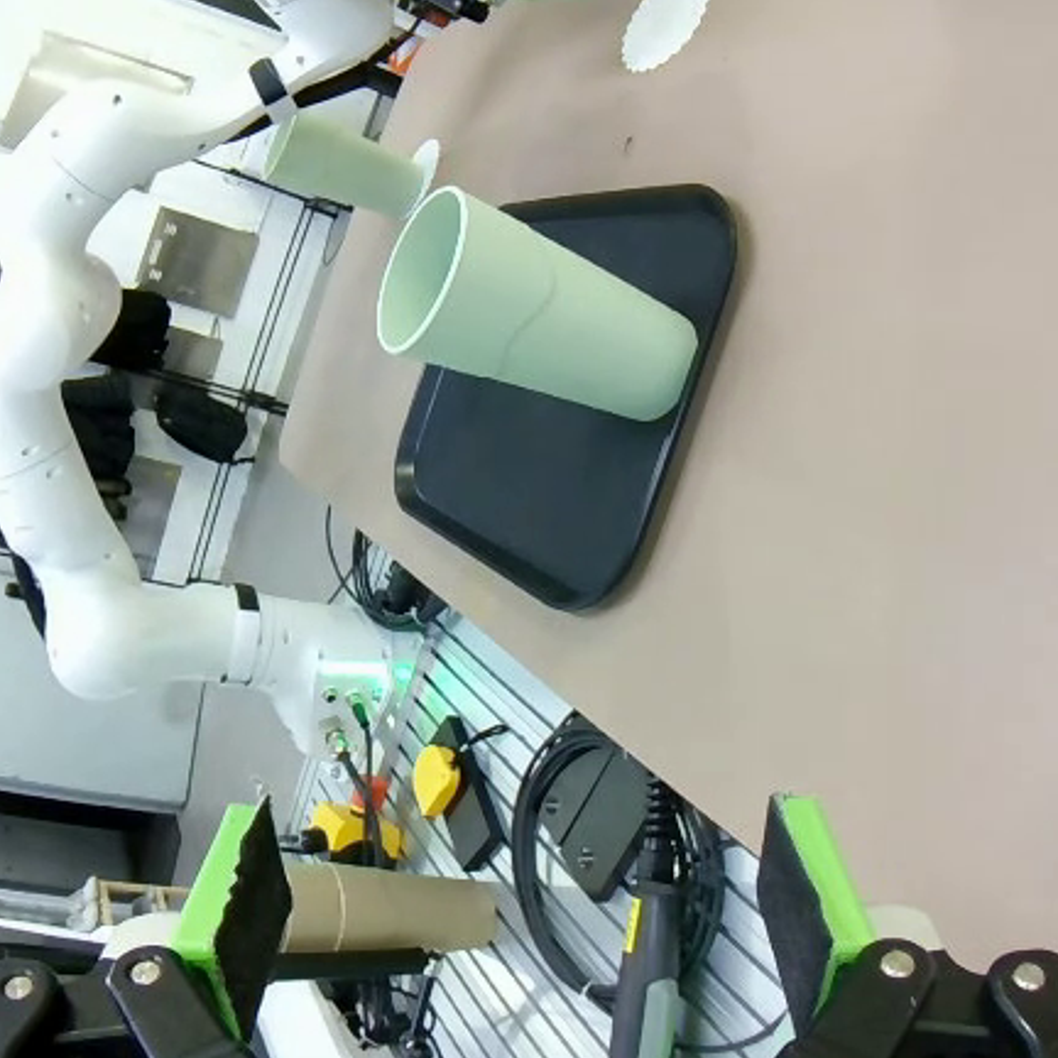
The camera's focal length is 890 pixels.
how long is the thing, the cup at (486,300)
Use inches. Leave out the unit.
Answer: 6.6
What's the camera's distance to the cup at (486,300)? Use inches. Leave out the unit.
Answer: 15.4
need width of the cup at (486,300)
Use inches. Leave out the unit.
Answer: 2.8
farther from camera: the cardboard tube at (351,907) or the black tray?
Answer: cardboard tube
